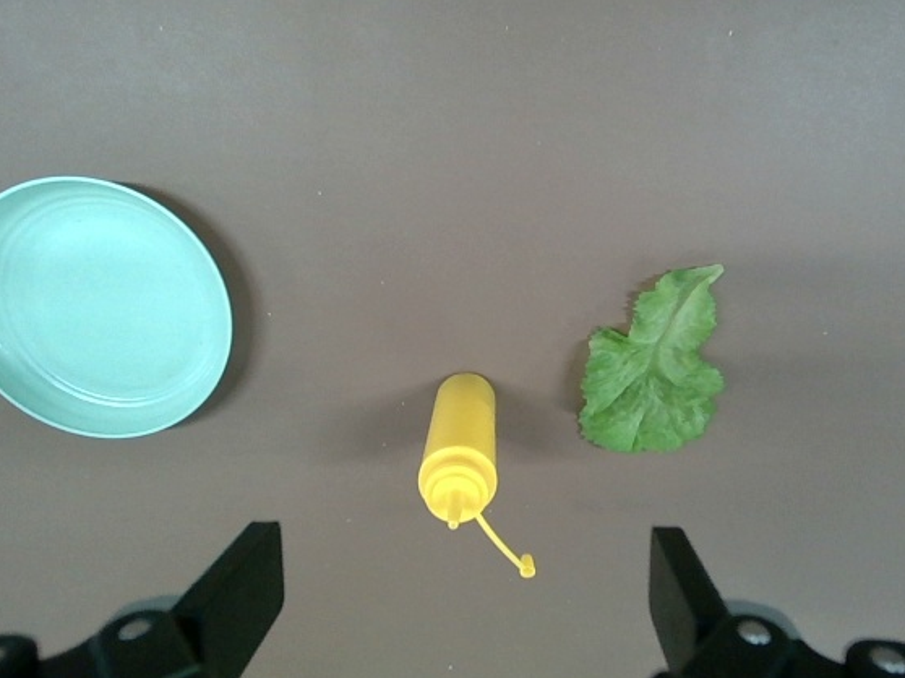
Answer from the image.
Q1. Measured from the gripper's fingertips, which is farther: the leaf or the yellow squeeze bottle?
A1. leaf

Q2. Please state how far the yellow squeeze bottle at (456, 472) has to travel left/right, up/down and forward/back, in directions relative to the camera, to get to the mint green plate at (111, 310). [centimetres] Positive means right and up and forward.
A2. (-27.4, +9.5, +10.9)

